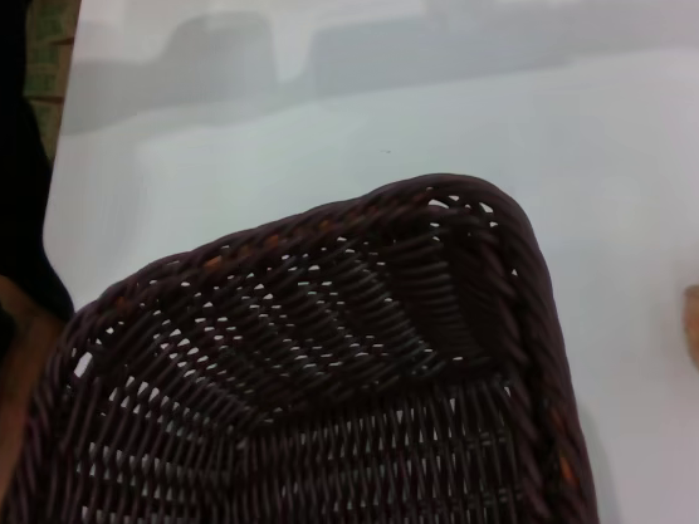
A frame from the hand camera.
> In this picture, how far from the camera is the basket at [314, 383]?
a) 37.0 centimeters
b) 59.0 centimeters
a) 37.0 centimeters
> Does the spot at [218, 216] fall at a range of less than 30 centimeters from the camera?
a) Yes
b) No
b) No
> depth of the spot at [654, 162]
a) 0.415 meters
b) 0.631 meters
a) 0.415 meters
